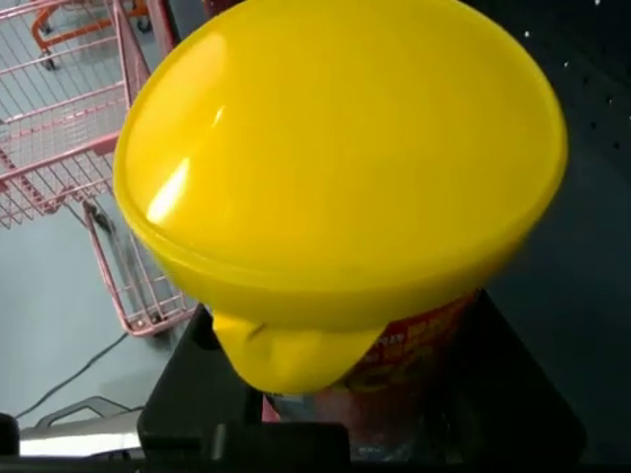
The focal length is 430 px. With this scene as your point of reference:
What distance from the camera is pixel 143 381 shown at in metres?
1.262

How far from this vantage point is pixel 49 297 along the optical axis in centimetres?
148.6

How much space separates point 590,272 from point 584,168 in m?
0.100

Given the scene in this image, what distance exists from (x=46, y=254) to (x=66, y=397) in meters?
0.559

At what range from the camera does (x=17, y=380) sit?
1366 millimetres

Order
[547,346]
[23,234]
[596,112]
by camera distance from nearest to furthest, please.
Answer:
[547,346] < [596,112] < [23,234]

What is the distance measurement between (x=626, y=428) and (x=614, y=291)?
0.086 metres

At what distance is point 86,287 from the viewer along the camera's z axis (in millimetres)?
1481

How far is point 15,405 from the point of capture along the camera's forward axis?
52.07 inches

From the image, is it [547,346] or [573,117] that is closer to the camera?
[547,346]

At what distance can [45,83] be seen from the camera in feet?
7.195

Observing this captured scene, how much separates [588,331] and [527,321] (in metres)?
0.035

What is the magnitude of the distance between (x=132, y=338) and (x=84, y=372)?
17.3cm

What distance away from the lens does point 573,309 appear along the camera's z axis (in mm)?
290

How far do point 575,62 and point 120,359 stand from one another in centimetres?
136.2

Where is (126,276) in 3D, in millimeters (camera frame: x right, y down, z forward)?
(-625, 134, 1425)

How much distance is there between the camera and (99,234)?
1515 millimetres

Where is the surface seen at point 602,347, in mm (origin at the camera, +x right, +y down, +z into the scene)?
(178, 69, 275)

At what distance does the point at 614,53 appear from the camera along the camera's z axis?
322 millimetres

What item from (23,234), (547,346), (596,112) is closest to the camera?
(547,346)

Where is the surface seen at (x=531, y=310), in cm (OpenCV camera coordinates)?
(14.3, 4.9, 29.2)

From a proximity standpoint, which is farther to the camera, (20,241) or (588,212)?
(20,241)

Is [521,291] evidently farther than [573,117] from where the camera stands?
No
